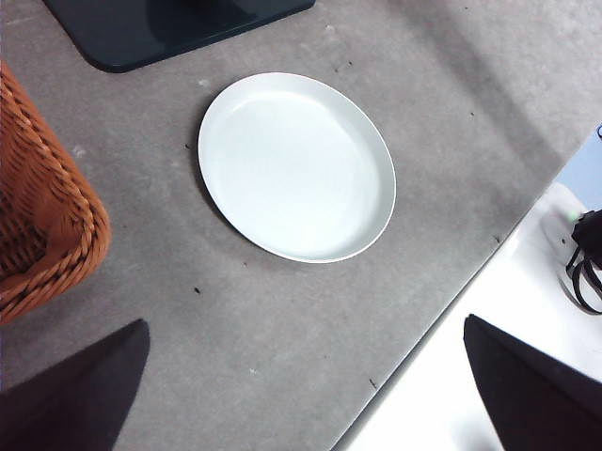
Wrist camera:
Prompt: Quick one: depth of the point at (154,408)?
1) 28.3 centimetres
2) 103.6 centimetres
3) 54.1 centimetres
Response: 1) 28.3 centimetres

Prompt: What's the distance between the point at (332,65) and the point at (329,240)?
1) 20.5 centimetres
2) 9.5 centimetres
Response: 1) 20.5 centimetres

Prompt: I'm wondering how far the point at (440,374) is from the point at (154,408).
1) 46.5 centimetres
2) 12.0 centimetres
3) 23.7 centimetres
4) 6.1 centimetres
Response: 3) 23.7 centimetres

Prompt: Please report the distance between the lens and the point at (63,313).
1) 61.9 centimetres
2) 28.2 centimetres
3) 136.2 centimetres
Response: 2) 28.2 centimetres

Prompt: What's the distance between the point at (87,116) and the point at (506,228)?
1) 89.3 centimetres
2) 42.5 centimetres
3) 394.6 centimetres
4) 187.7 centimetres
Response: 2) 42.5 centimetres

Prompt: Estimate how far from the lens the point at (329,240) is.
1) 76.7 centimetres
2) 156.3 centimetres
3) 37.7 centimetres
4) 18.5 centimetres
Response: 3) 37.7 centimetres

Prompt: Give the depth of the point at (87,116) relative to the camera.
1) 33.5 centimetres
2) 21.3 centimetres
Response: 1) 33.5 centimetres

